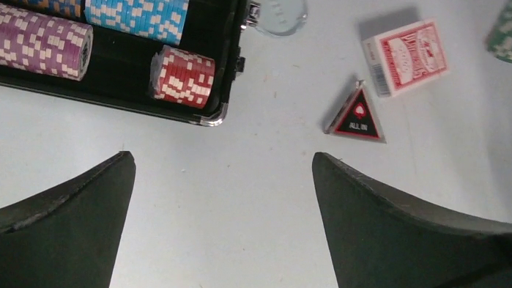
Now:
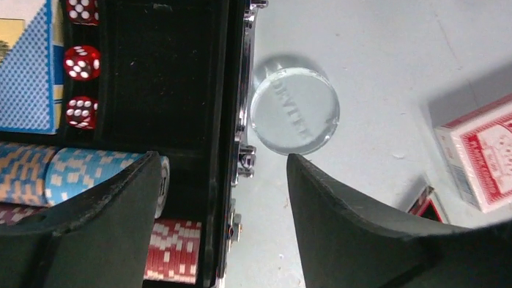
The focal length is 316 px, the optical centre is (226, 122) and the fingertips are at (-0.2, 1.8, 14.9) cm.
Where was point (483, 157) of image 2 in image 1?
[392, 57]
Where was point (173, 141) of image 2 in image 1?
out of view
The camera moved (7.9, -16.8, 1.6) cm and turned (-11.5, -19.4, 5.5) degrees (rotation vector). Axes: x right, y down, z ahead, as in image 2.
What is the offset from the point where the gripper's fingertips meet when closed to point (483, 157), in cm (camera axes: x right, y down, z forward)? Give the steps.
Match in image 1: (392, 57)
Lens distortion: small
With the camera's turn undone = (392, 57) rotated by (11.5, 19.4, -5.5) degrees = (577, -76)
Shift in y = -76 - 157 = -233 px
Pixels from centre = -76 - 122 = -198 px
Depth = (focal length * move down - pixels from centre * move ahead) / shift = (316 * (-16.8) - (-198) * 1.6) / (-233) = (-5308.8 - (-316.8)) / (-233) = -4992 / (-233) = 21.4 cm
Right of the camera: about 17.7 cm
Down from the camera: about 2.4 cm
Offset = (right, down, depth) - fingertips = (17.7, 2.4, 21.4) - (-0.2, 1.8, 14.9) = (17.9, 0.6, 6.5) cm
Between the fingers? no
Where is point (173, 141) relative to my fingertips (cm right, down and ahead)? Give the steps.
Match in image 1: out of view, so can't triangulate
Depth: about 21.3 cm
Right of the camera = (x - centre x) * depth / focal length = (173 - 226) * 21.3 / 316 = -3.6 cm
Down from the camera = (y - centre y) * depth / focal length = (141 - 122) * 21.3 / 316 = 1.3 cm
Offset = (right, down, depth) - fingertips = (-3.6, 1.3, 21.3) - (-0.2, 1.8, 14.9) = (-3.4, -0.5, 6.4) cm
Between the fingers? no
